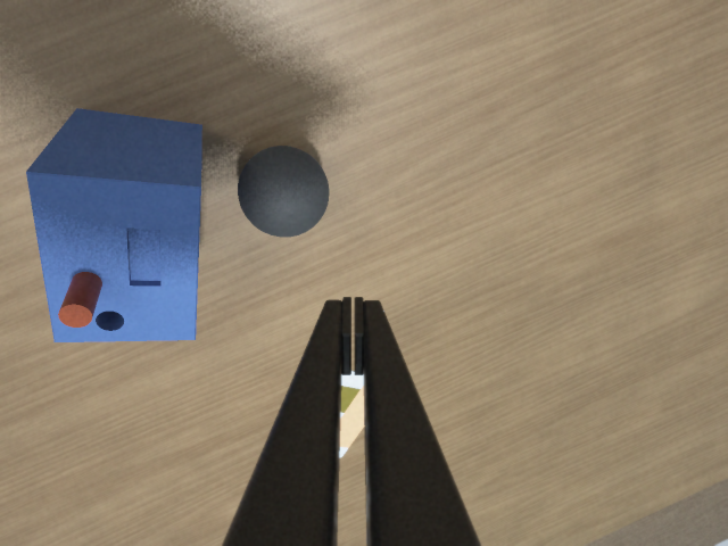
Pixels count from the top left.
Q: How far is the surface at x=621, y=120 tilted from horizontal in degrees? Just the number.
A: 0
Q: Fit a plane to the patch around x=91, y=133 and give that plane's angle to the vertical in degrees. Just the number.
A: 0
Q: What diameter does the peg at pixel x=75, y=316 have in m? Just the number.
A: 0.01
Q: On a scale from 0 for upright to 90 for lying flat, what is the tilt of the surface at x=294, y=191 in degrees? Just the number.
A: 65
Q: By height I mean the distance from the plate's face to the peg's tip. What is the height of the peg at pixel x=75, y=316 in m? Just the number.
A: 0.02
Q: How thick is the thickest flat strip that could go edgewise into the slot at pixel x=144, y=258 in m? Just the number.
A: 0.01
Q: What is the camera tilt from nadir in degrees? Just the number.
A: 38
